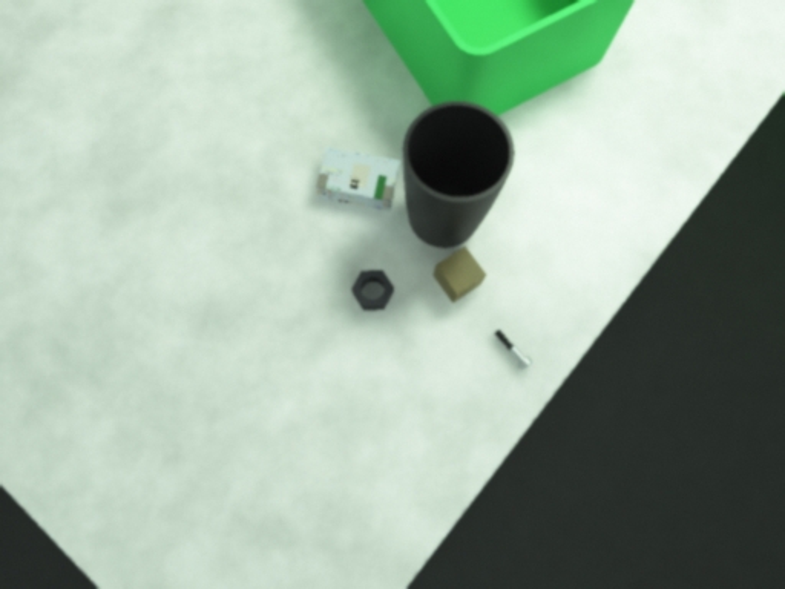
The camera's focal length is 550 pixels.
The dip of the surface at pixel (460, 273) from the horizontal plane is 0 deg.
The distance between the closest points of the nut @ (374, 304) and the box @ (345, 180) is 6.3 centimetres.
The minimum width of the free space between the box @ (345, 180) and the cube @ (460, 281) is 7.3 centimetres.
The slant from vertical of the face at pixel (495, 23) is 90 deg.
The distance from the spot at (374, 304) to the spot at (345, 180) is 11.7 centimetres.
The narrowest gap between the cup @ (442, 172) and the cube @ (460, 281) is 0.8 centimetres.
